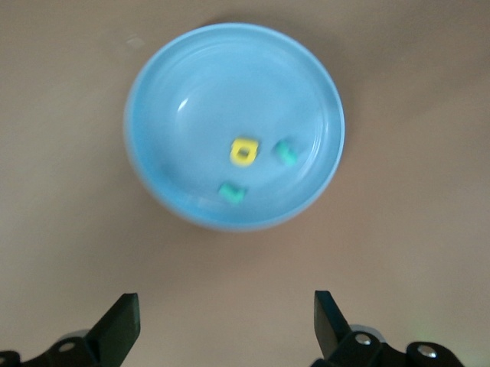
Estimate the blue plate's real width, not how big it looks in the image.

Something like 19.5 centimetres.

